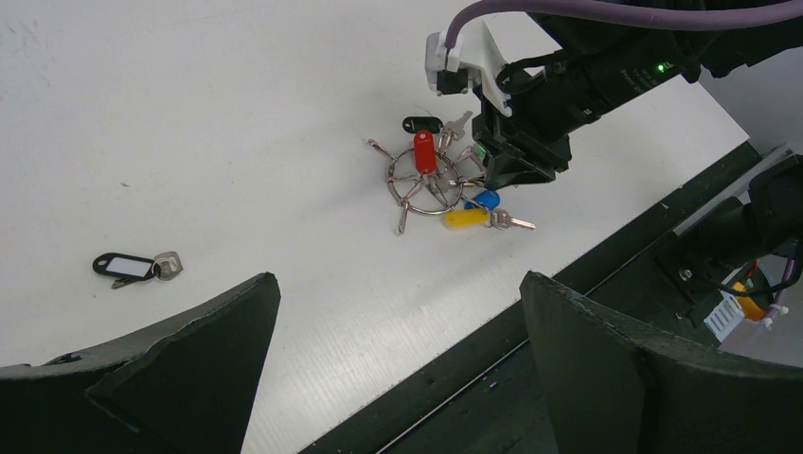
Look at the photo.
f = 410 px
Q: If the gripper ignored the item closer to the image's top edge, which of the black-tagged key at column 417, row 123 or the blue-capped key at column 489, row 199 would it pick?
A: the blue-capped key
Q: Viewed upside down, would the black-tagged key at column 417, row 123 look lower in the photo than the blue-capped key at column 489, row 199?
A: yes
